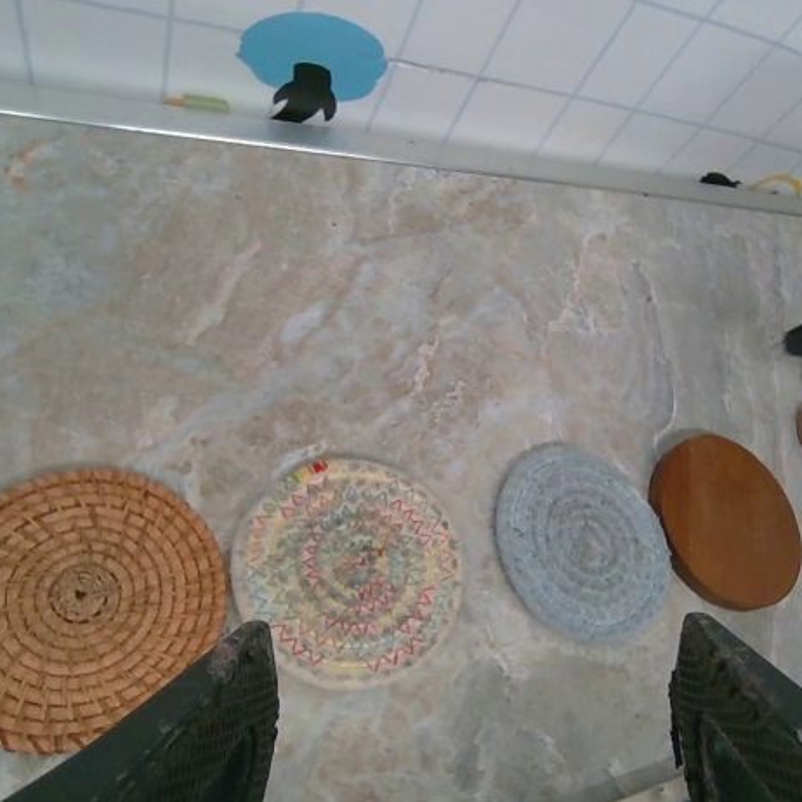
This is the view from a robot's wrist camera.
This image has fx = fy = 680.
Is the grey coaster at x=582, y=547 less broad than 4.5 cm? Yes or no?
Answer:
no
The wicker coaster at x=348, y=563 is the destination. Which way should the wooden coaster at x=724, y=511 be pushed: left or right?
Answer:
left
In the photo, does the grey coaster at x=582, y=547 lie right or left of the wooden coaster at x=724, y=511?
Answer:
left
